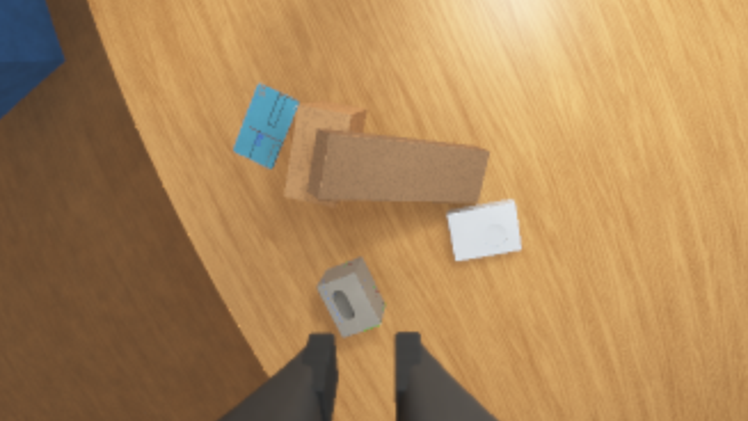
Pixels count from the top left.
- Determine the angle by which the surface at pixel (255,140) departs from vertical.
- 90°
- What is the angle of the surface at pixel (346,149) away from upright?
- 50°
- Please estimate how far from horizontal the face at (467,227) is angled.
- 0°
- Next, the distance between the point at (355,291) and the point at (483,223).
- 157 mm
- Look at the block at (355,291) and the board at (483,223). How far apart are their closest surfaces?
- 100 mm
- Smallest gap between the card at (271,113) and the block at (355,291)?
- 135 mm
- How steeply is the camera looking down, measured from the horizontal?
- 74°
